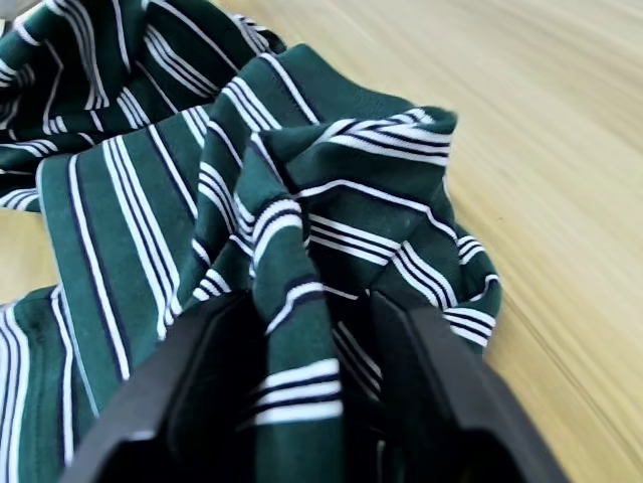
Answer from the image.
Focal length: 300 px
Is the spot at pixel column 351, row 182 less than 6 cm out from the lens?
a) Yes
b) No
b) No
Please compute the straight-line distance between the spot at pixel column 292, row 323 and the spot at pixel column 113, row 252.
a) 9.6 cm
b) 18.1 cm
a) 9.6 cm
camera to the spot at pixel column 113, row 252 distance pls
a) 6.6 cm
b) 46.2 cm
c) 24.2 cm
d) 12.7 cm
d) 12.7 cm
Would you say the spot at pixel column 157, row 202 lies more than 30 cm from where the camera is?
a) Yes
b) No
b) No
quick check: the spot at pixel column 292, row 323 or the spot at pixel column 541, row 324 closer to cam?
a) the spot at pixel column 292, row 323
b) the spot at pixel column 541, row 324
a) the spot at pixel column 292, row 323
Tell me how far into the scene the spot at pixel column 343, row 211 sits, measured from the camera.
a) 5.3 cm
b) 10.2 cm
b) 10.2 cm
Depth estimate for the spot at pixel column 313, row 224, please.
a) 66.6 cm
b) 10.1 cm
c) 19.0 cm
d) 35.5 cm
b) 10.1 cm
